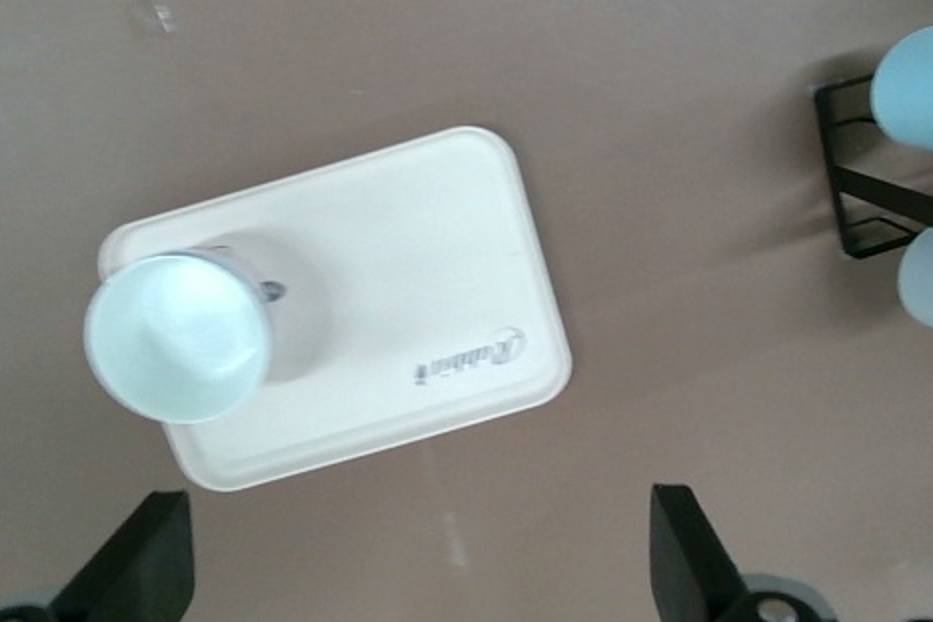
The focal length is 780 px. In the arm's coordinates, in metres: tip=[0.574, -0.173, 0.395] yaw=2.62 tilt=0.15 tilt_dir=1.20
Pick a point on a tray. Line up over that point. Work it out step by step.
Tray: pixel (428, 261)
Where the gripper would land: (445, 164)
Offset right in the picture ≈ -0.015 m
Offset up in the picture ≈ -0.071 m
Picture right, in the arm's axes = (cos(yaw), sin(yaw)) = (cos(2.62), sin(2.62)) = (-0.867, 0.498)
Picture up, in the arm's axes = (-sin(yaw), cos(yaw)) = (-0.498, -0.867)
Move = offset right × picture right + offset up × picture up = -0.015 × (-0.867, 0.498) + (-0.071) × (-0.498, -0.867) = (0.048, 0.054) m
Target = tip + move = (0.574, -0.173) + (0.048, 0.054) = (0.622, -0.119) m
Distance to move = √(0.048² + 0.054²) = 0.072 m
Lined up already (within 0.02 m)? 0.072 ≥ 0.02, so no
